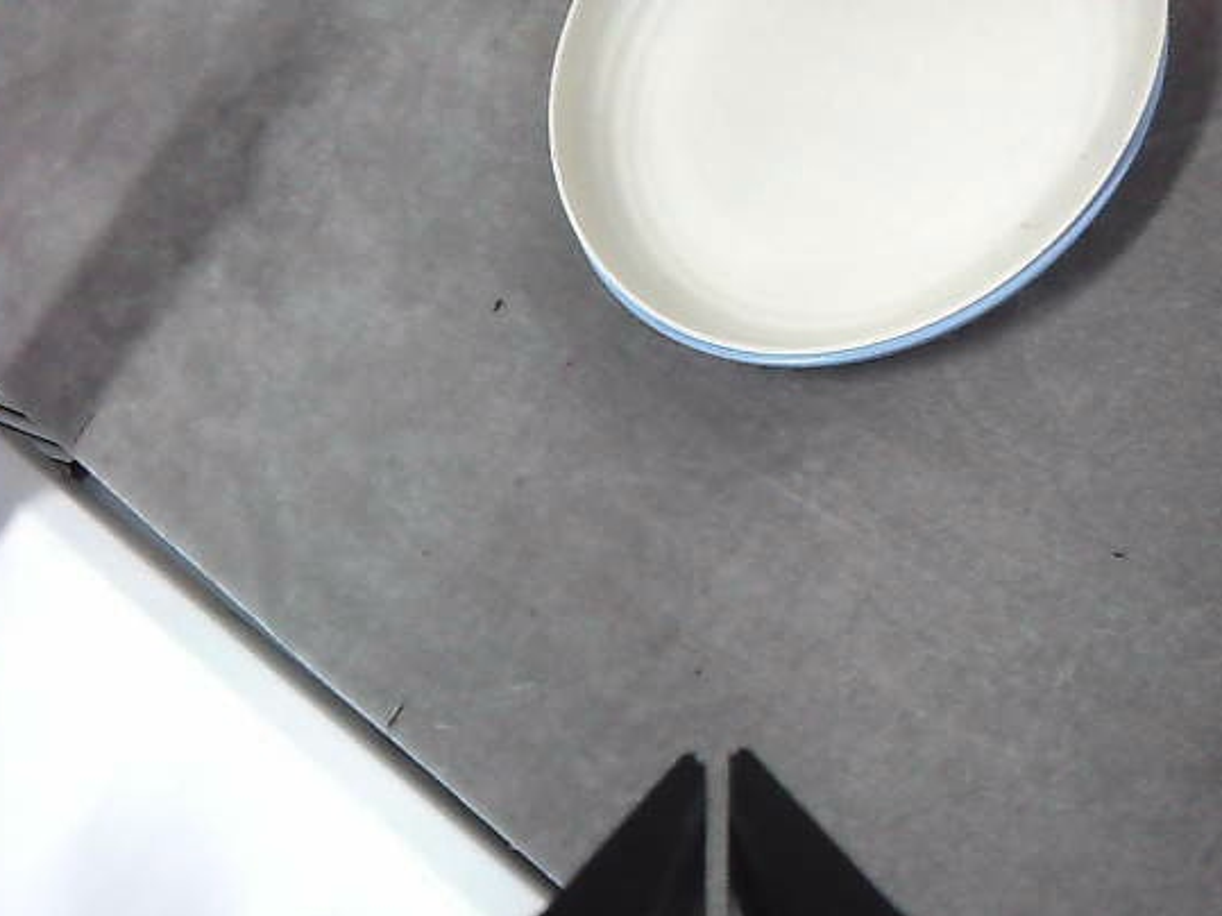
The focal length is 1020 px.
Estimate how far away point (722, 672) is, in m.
0.325
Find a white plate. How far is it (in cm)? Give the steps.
Location: (808, 182)
Endpoints: (558, 182), (1116, 182)
Size in the image = 1116 - 558 = 558 px
True size ≈ 18.9 cm
Depth = focal length * true size / size in the image = 1020 * 18.9 / 558 = 34.5 cm
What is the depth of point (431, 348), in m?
0.400
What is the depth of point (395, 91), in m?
0.442
